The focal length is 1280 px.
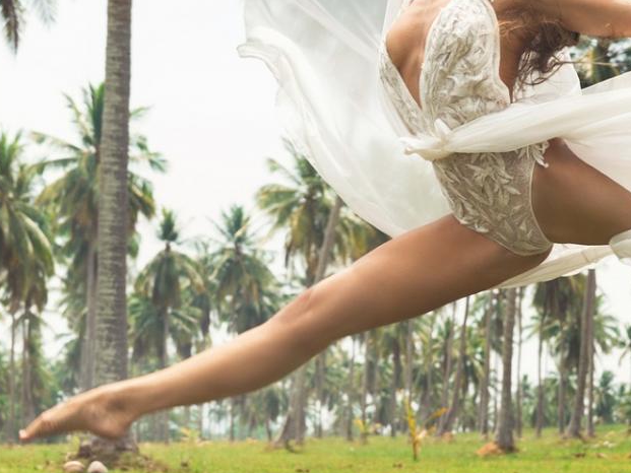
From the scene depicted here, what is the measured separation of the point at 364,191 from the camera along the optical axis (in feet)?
15.2

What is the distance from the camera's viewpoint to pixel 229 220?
61949 millimetres

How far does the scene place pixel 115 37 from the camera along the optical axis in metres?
15.9

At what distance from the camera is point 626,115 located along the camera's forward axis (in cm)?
392

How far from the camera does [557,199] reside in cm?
379

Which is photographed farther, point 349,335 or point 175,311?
point 175,311

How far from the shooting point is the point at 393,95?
4.02m

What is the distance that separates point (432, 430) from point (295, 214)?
2571 cm

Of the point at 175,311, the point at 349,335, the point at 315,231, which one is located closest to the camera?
the point at 349,335

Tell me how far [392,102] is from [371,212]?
2.41ft

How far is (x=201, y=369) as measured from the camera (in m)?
3.62

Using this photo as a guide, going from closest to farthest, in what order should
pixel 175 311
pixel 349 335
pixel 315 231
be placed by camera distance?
1. pixel 349 335
2. pixel 315 231
3. pixel 175 311

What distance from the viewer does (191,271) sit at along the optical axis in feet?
191

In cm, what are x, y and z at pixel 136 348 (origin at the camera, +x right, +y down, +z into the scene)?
(-983, 616, 7061)

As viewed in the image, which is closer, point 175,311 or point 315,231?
point 315,231

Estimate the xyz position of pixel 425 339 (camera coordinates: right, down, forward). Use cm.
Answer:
(679, 636, 7948)

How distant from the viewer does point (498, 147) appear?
12.0 feet

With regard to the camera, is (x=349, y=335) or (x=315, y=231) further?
(x=315, y=231)

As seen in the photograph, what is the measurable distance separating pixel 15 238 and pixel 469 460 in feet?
79.3

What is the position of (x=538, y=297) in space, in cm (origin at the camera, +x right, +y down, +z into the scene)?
(954, 263, 5510)

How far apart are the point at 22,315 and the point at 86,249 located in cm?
992

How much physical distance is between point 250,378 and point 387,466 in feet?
58.6

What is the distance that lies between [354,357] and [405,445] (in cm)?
3026
